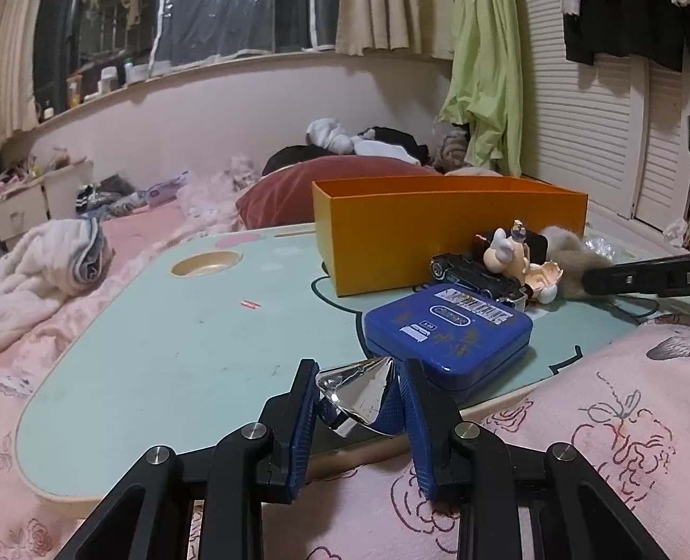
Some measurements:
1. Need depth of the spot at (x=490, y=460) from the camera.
62 millimetres
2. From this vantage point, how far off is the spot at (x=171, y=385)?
143 millimetres
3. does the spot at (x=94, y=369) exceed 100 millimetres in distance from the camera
Yes
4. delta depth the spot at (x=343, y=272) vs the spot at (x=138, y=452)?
119 millimetres
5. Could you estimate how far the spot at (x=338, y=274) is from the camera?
221 millimetres
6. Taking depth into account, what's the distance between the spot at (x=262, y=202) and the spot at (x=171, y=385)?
396 millimetres
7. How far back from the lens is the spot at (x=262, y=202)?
496 millimetres
